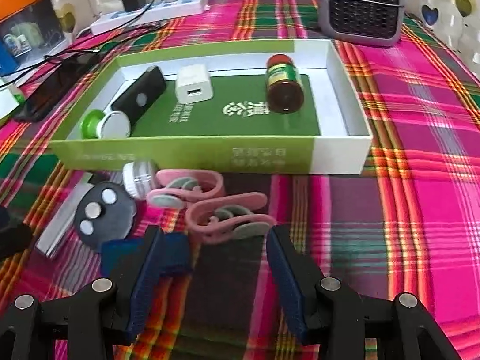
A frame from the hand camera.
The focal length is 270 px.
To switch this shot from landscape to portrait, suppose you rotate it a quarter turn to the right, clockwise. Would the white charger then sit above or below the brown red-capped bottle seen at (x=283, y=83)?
above
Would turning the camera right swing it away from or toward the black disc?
away from
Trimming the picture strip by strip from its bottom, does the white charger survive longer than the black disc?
yes
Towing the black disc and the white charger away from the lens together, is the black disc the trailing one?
yes
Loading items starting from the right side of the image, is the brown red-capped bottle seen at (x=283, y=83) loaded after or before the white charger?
before
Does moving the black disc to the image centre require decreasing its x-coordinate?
no
